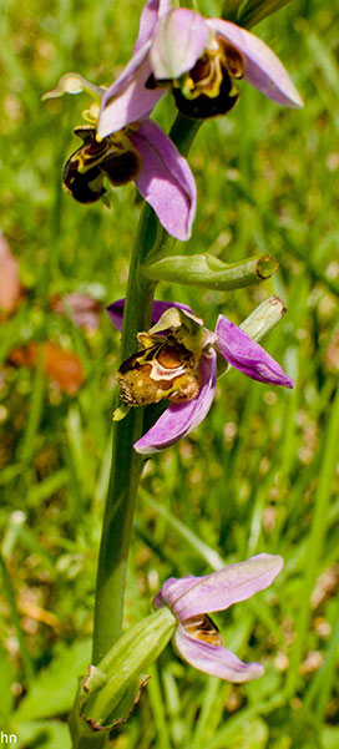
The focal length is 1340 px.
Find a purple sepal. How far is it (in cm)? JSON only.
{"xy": [219, 586], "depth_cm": 15.2}
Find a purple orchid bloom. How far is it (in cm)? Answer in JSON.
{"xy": [186, 369], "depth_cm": 14.7}
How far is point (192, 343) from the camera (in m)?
0.148
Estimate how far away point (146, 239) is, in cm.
14.6
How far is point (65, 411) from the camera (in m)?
0.220
